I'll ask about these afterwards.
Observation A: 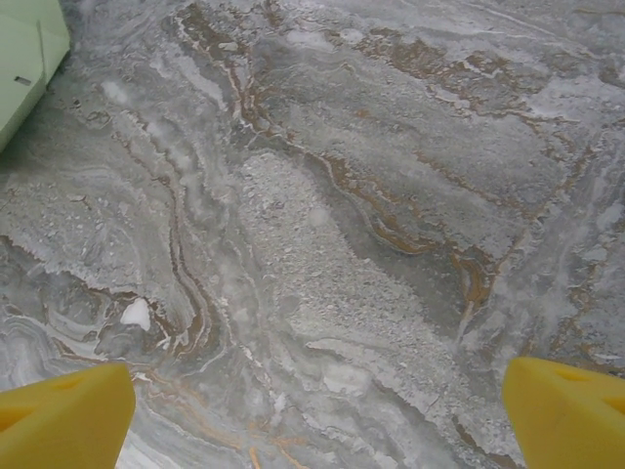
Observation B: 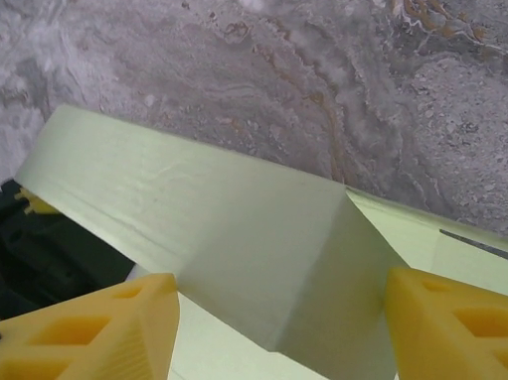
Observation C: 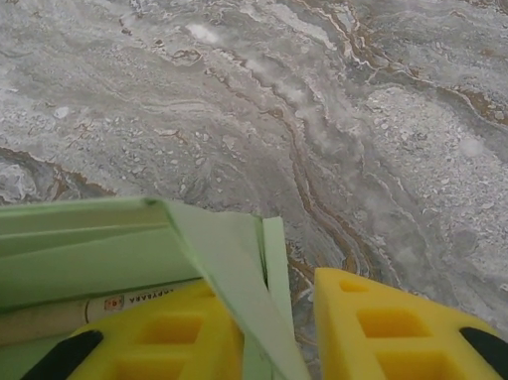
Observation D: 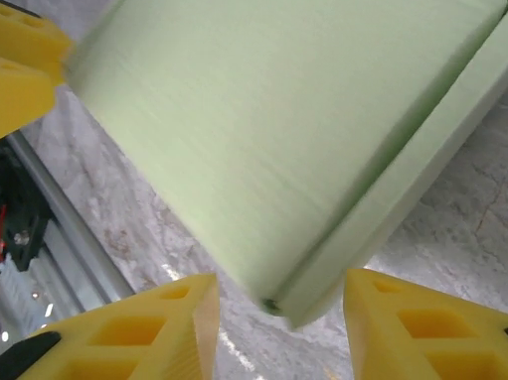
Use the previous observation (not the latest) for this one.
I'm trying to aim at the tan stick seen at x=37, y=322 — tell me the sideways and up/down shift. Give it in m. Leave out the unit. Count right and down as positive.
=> [-0.094, 0.056]
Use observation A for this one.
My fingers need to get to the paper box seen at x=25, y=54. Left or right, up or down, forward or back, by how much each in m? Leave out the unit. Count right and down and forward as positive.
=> [-0.244, -0.074, 0.285]
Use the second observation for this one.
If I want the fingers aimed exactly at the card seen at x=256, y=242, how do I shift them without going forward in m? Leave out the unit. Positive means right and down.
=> [-0.006, -0.011]
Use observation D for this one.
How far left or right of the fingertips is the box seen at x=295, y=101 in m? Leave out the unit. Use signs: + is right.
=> 0.005
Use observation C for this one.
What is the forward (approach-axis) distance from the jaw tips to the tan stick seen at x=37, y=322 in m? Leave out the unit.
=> 0.037
